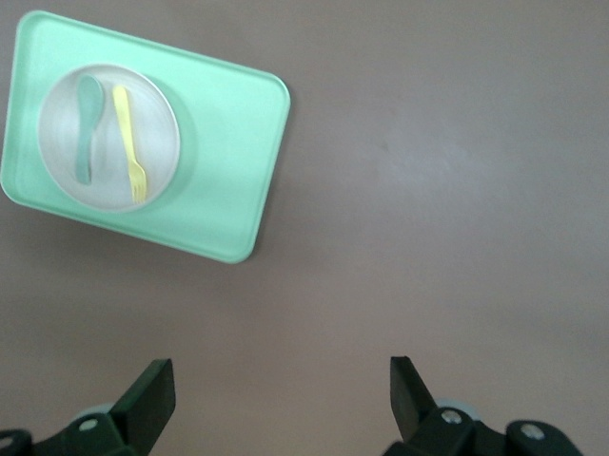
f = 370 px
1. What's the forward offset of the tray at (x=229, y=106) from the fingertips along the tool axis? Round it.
0.37 m
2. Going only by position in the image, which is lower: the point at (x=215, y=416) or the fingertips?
the point at (x=215, y=416)
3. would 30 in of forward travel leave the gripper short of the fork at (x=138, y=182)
no
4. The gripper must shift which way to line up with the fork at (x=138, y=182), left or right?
left
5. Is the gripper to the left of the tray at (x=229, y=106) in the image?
no
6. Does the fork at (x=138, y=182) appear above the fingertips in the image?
yes
